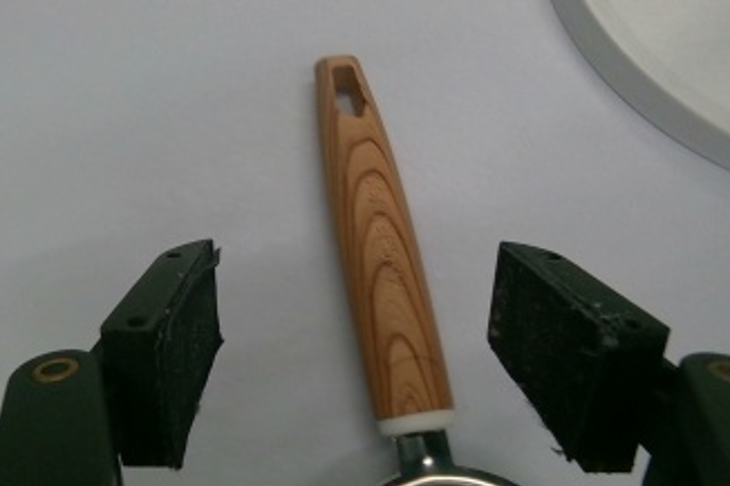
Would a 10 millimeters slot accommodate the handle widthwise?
No.
